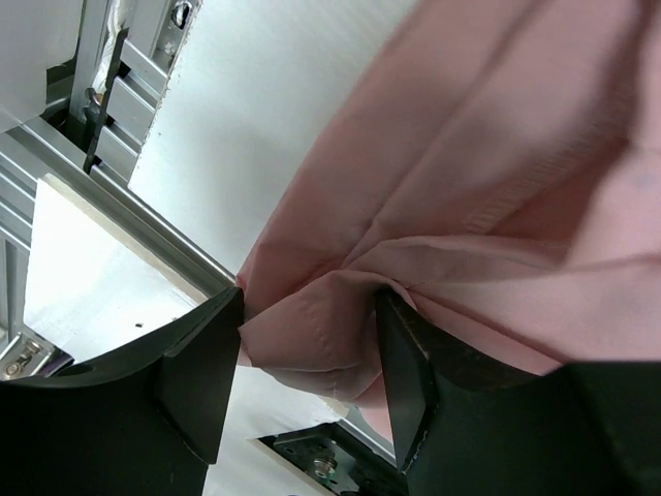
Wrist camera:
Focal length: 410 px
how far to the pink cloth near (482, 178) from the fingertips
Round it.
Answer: It measures 7 cm.
